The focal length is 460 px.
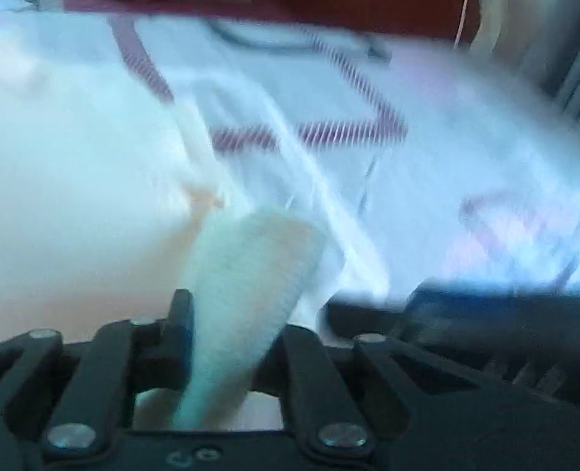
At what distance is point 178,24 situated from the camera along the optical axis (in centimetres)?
43.1

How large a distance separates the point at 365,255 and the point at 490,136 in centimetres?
31.0

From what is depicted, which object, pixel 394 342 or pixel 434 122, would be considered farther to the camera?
pixel 434 122

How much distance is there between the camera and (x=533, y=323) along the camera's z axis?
11.9 cm

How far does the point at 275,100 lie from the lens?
0.38m

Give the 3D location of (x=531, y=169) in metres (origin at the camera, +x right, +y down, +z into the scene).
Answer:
(0.280, -0.068, 0.471)

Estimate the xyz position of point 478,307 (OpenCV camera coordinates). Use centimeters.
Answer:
(6.1, 2.3, 13.8)

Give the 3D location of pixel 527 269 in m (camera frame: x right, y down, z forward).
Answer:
(0.191, 0.030, 0.332)

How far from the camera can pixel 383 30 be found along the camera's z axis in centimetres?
104.9

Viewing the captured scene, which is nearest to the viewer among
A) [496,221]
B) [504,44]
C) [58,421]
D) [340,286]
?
[58,421]

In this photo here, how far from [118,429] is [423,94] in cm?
52.0

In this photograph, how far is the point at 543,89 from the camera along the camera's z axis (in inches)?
29.51

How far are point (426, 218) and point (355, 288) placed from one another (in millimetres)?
105

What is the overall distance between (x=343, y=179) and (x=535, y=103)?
1.743 ft

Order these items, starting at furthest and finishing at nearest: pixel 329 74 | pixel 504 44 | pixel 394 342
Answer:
pixel 504 44
pixel 329 74
pixel 394 342

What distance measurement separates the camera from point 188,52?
389mm

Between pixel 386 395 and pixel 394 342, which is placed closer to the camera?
pixel 386 395

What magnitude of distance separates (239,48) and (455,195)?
25.1 centimetres

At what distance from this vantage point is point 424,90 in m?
0.52

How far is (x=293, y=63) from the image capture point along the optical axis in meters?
0.44

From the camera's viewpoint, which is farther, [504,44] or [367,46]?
[504,44]

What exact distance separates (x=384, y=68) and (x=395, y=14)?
60.2 cm

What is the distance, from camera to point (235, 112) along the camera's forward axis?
1.120ft
